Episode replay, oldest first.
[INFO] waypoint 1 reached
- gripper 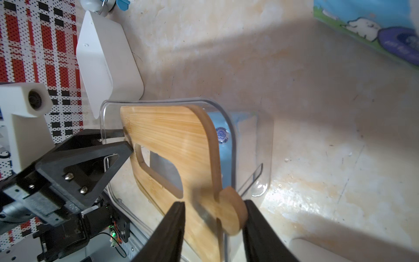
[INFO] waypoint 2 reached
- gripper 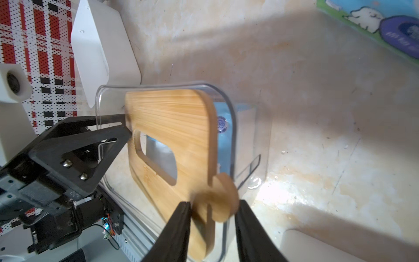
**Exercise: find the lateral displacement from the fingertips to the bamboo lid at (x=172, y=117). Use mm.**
left: 29 mm

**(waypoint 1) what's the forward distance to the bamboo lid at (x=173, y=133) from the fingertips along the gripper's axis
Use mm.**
25 mm

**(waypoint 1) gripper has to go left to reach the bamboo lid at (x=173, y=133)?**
yes

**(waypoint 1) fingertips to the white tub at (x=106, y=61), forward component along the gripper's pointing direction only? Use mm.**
222 mm

